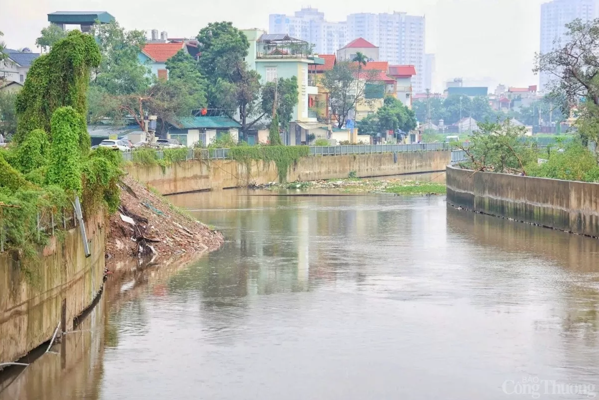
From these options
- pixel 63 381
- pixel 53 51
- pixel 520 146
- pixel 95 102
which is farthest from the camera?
pixel 95 102

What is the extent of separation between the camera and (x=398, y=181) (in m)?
75.9

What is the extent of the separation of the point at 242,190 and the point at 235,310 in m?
45.7

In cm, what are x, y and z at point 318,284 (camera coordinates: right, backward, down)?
(52, -2633, 236)

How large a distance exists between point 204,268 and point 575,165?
2002 centimetres

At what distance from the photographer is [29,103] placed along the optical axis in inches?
1250

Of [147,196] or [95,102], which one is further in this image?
[95,102]

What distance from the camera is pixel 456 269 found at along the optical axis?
96.6 feet

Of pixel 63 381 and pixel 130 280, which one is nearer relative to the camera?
pixel 63 381

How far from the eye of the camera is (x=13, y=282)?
15.9 meters

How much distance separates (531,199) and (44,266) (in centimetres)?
2938

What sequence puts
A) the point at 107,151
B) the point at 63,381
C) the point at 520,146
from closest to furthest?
the point at 63,381 < the point at 107,151 < the point at 520,146

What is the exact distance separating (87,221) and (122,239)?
25.0ft

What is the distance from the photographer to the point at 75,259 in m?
20.6

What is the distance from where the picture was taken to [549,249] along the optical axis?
112ft

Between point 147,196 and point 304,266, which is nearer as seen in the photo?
point 304,266

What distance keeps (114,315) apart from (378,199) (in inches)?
1501

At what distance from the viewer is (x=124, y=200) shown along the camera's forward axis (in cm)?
3178

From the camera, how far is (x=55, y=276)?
60.9ft

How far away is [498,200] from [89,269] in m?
28.8

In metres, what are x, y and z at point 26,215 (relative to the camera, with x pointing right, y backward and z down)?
(-4.80, -16.62, 0.28)

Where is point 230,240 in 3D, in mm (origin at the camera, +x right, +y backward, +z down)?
(-2670, -36781, 1569)

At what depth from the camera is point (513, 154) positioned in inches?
2014
